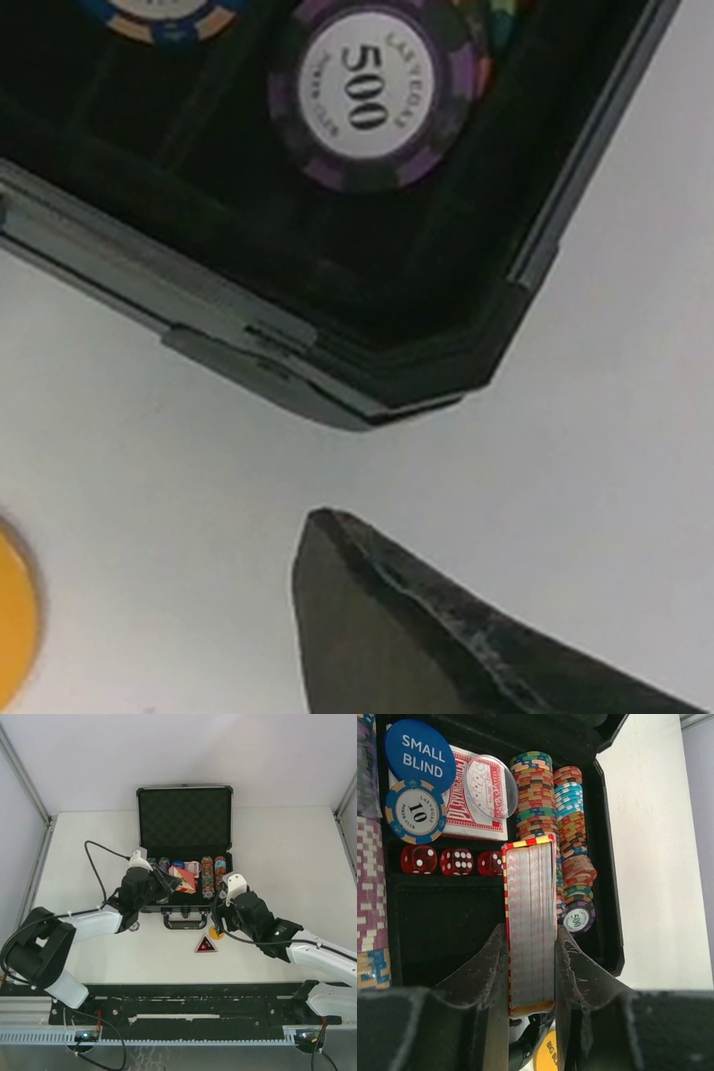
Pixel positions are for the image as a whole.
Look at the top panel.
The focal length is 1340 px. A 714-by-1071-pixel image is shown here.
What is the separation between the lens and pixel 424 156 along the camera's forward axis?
0.25 metres

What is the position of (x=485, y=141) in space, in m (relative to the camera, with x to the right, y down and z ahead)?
(0.020, -0.037, 0.243)

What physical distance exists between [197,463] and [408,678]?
151 millimetres

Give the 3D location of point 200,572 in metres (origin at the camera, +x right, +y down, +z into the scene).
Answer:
(-0.030, 0.041, 0.255)

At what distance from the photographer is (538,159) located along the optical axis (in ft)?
0.79

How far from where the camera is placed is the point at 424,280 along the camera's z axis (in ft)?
0.77

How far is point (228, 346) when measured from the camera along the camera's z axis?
23.4 centimetres

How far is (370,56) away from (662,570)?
0.11 meters

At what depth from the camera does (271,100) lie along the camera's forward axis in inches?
10.24

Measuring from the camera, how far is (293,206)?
257mm

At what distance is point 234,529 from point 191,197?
0.07 meters

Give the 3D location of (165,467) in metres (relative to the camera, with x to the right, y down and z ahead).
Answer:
(-0.037, 0.021, 0.257)

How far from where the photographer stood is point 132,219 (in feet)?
0.72

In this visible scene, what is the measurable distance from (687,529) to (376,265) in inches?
3.32

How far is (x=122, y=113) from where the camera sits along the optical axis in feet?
0.84

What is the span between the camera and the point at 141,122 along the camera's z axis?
255 millimetres

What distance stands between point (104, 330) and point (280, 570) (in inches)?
2.25

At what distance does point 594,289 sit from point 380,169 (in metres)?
0.06
